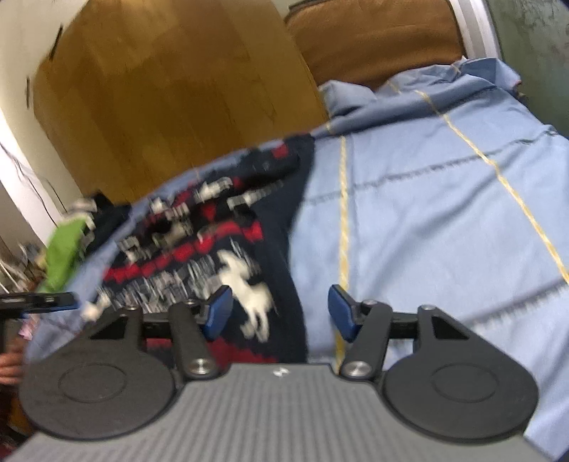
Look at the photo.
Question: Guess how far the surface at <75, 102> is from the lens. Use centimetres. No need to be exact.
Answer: 51 centimetres

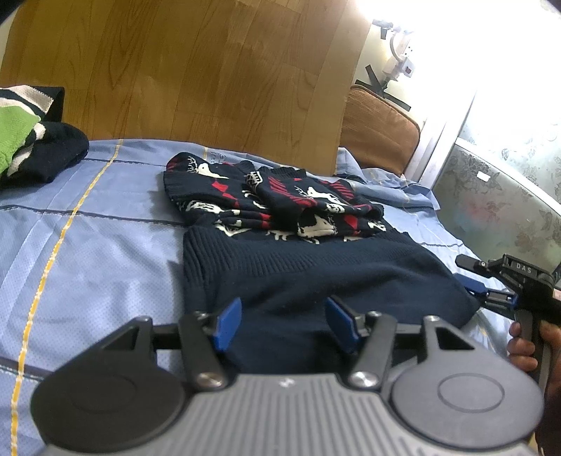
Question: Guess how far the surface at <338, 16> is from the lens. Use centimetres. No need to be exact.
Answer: 42 centimetres

